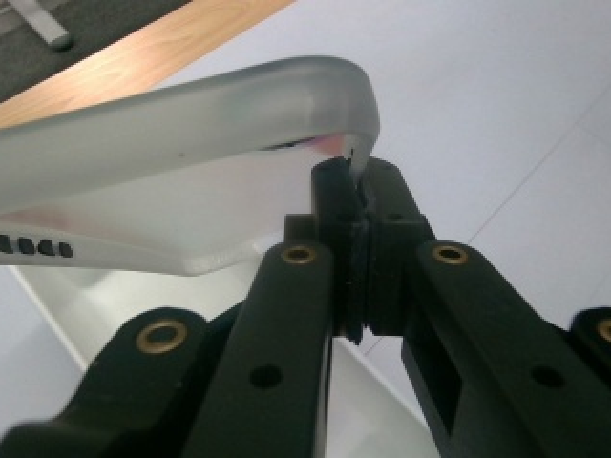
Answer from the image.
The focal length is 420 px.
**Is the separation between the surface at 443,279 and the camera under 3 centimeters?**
nope

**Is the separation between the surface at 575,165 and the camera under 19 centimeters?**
nope

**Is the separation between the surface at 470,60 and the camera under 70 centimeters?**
yep

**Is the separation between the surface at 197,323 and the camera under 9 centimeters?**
yep

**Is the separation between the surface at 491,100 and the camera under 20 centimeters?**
nope

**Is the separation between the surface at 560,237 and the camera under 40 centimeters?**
yep

